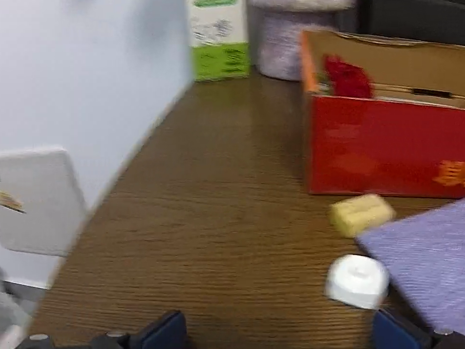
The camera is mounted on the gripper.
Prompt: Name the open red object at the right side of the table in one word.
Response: Box

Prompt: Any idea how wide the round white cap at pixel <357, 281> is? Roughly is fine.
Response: Best guess: 0.03 m.

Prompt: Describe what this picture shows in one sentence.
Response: A brown wooden table against a pale wall holds an open red box, a small white round object, a small yellow block, a purple cloth and some items at the back, with dark gripper parts at the bottom edge.

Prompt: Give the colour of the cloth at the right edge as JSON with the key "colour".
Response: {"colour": "purple"}

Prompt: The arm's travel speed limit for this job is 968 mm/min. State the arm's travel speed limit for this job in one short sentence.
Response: The arm's travel speed limit is 968 mm/min.

